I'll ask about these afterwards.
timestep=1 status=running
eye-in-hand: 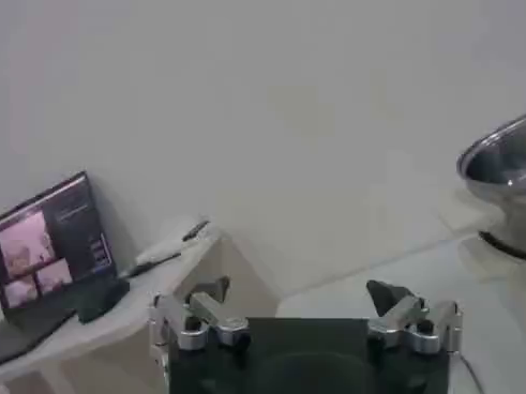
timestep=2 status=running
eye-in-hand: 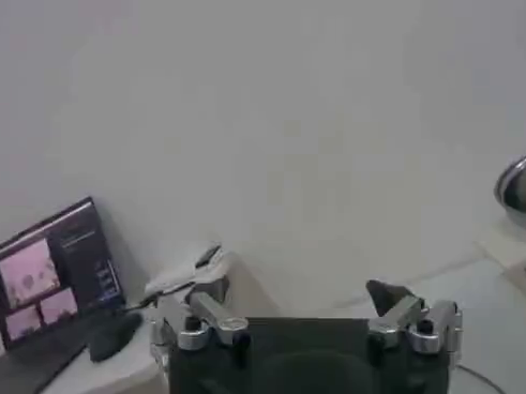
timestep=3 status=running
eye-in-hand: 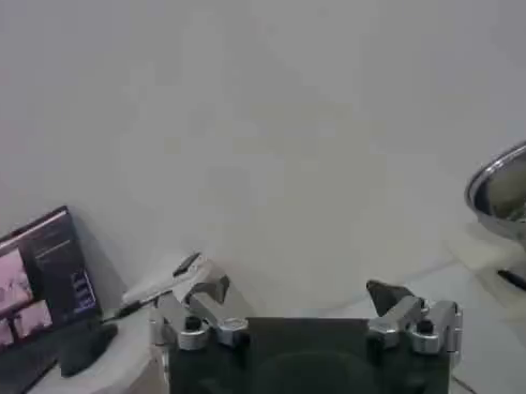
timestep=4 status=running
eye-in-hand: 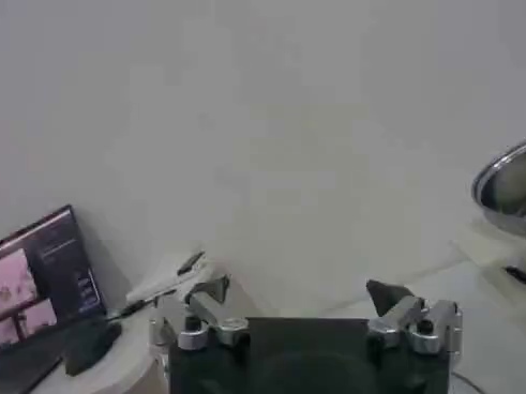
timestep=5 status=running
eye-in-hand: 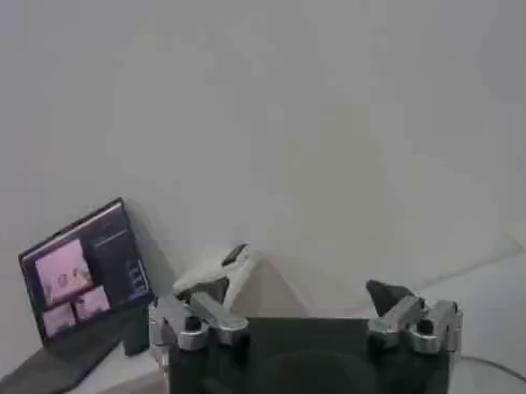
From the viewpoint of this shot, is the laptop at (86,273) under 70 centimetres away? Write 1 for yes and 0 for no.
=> 0
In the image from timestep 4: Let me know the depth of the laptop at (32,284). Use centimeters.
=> Approx. 84.4 centimetres.
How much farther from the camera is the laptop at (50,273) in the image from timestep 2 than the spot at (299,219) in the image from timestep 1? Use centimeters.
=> 13.3 centimetres.
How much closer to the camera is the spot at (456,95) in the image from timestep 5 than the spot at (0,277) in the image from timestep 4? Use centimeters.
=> 28.9 centimetres.
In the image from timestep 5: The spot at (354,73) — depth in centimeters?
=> Approx. 63.4 centimetres.
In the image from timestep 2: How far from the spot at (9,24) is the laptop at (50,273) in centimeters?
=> Approx. 56.2 centimetres.
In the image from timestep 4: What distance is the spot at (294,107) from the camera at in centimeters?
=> Approx. 65.4 centimetres.
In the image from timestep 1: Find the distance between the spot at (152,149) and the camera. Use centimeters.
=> Approx. 80.0 centimetres.
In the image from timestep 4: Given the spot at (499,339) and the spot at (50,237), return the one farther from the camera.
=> The spot at (50,237).
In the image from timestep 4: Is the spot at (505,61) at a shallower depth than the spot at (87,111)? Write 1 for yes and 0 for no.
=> 1
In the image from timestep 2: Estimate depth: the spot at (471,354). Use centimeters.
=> Approx. 46.2 centimetres.
